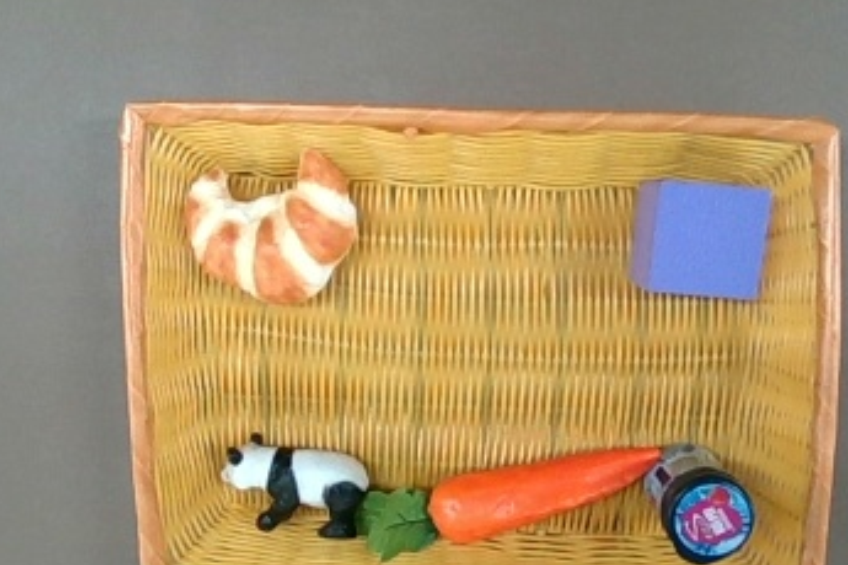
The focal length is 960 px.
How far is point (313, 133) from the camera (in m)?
0.538
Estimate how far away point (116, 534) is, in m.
0.624
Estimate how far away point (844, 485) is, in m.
0.596
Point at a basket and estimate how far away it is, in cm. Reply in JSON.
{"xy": [480, 335], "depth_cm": 59.3}
